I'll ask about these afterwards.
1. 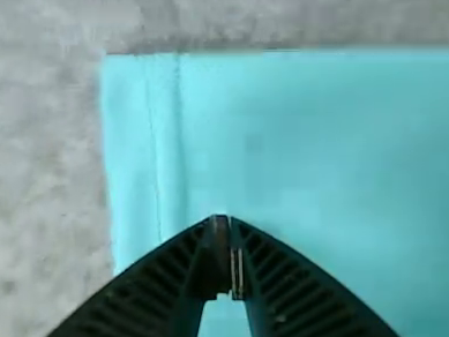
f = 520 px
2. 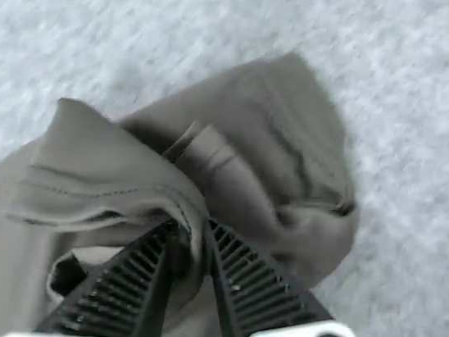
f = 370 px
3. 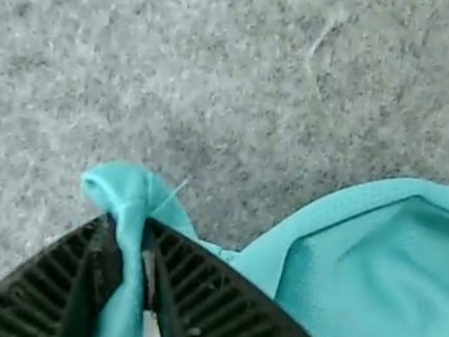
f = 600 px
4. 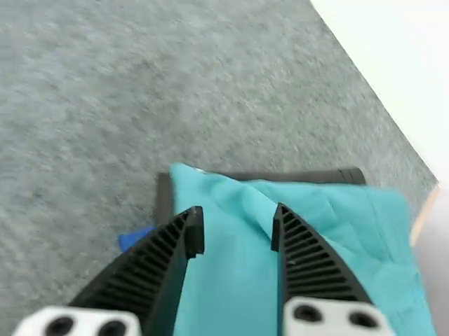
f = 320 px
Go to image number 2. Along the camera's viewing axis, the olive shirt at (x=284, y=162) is 18.2 centimetres out.
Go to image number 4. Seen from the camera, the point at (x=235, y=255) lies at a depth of 21.2 centimetres.
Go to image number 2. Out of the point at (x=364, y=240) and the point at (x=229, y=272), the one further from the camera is the point at (x=364, y=240).
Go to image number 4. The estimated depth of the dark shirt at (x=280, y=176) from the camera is 29.3 centimetres.
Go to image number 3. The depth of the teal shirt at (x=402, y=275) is 15.1 centimetres.
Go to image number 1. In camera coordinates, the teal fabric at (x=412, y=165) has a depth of 13.4 centimetres.
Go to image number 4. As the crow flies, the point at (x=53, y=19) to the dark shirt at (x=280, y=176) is 23.2 centimetres.
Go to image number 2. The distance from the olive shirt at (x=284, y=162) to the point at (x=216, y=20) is 8.8 centimetres.
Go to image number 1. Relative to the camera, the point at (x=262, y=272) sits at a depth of 10.6 centimetres.
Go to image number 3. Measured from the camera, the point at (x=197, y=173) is 15.0 centimetres away.
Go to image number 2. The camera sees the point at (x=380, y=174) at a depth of 19.5 centimetres.
